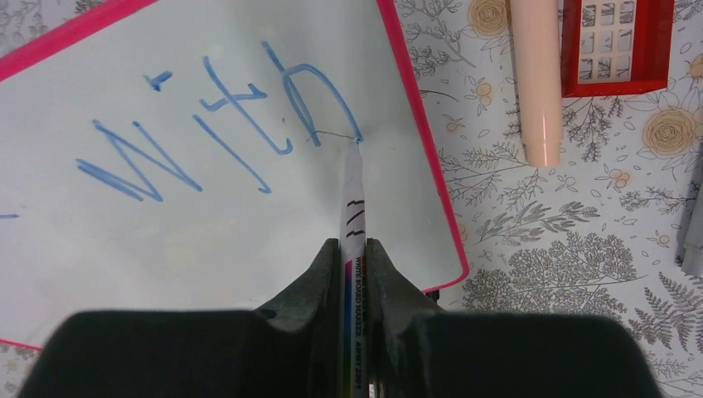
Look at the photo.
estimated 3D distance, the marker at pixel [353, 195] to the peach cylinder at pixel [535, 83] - 22.2 cm
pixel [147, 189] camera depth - 19.1 cm
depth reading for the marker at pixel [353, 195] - 15.0 cm
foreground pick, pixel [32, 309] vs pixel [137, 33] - pixel [137, 33]
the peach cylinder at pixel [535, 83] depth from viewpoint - 28.9 cm
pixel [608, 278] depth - 32.6 cm
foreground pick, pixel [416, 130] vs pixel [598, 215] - pixel [416, 130]
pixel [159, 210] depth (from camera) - 20.5 cm
